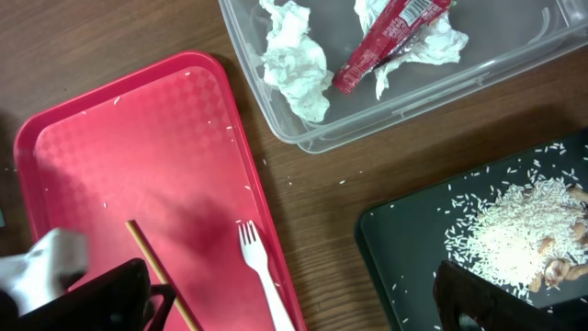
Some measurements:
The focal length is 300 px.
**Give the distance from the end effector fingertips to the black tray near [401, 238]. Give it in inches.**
about 9.9 in

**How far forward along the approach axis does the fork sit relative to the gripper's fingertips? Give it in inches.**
about 7.5 in

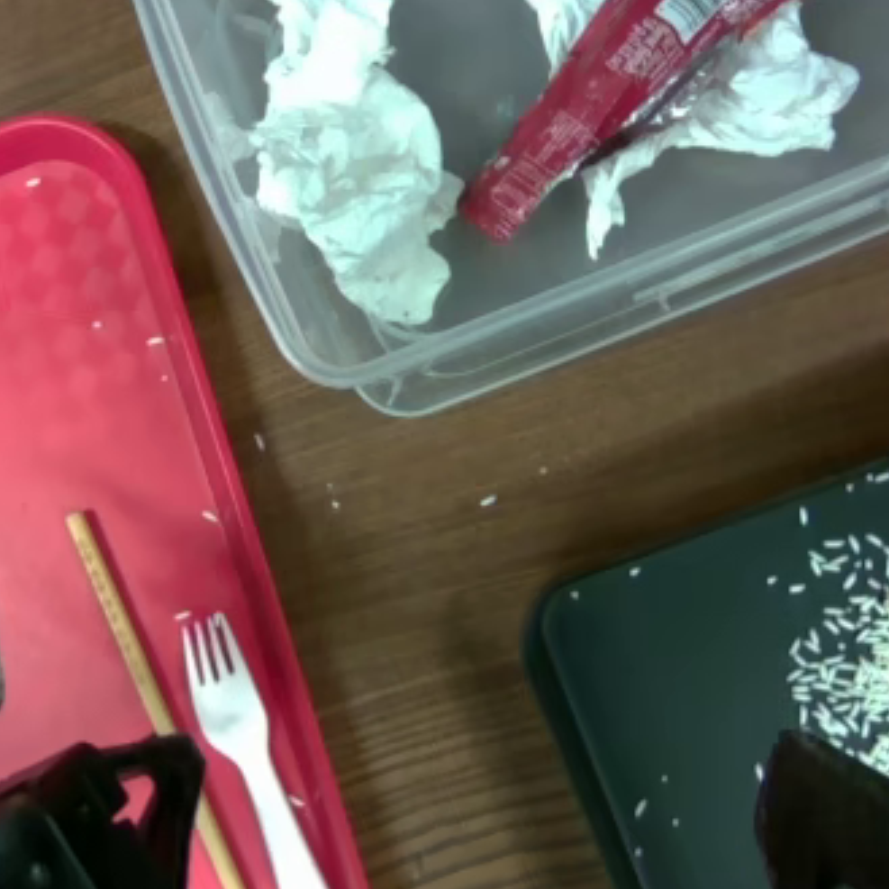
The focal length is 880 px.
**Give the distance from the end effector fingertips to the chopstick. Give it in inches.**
about 10.5 in

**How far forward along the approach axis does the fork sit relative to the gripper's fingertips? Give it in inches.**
about 7.6 in

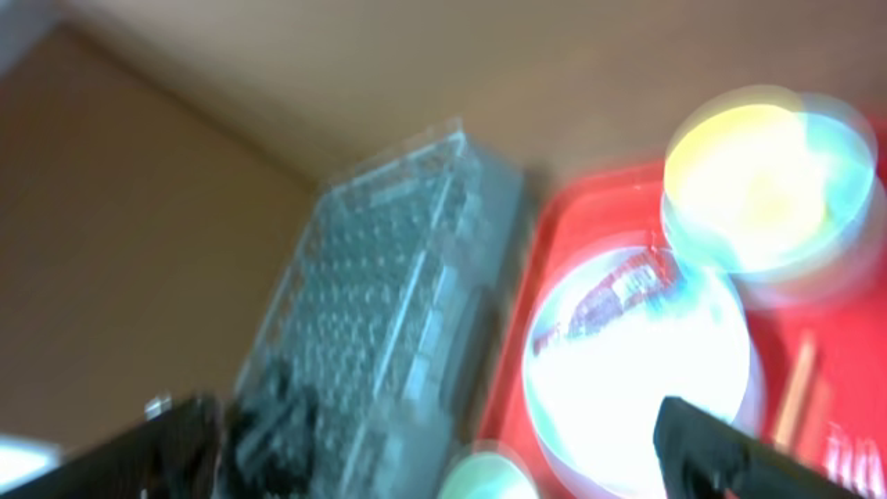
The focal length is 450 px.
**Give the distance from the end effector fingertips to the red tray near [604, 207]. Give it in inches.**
about 16.7 in

